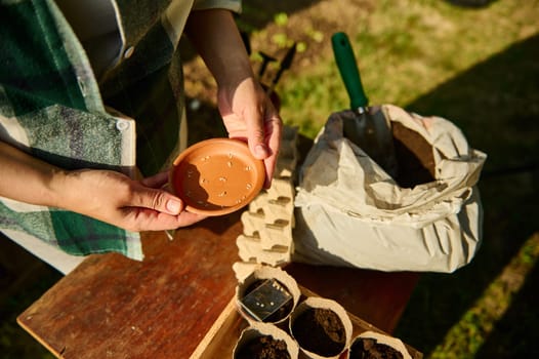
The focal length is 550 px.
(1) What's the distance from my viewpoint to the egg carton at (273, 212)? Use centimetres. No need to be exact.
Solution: 73 cm.
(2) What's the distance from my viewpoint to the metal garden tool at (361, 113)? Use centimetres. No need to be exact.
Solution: 81 cm.
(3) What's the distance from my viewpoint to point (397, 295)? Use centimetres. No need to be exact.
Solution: 74 cm.
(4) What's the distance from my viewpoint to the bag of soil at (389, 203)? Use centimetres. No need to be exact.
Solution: 70 cm.
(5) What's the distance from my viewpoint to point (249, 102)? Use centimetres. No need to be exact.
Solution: 69 cm.
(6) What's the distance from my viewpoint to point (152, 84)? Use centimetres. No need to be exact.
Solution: 65 cm.
